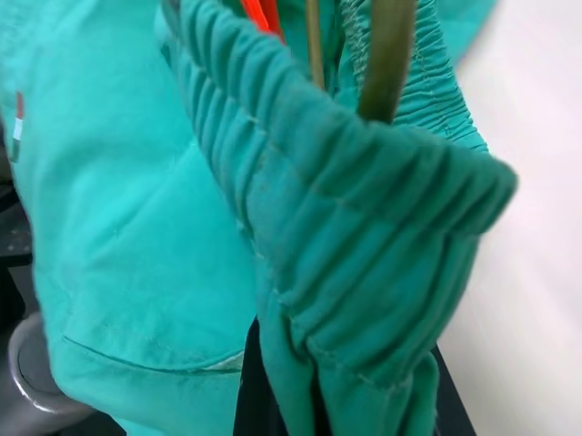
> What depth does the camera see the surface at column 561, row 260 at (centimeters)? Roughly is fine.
17 cm
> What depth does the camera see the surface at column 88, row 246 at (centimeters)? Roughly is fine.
12 cm
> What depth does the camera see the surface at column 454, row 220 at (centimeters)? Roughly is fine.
6 cm
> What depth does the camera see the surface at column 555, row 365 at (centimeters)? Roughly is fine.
16 cm
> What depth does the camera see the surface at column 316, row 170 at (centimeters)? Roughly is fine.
6 cm
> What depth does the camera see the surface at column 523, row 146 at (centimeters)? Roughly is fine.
17 cm
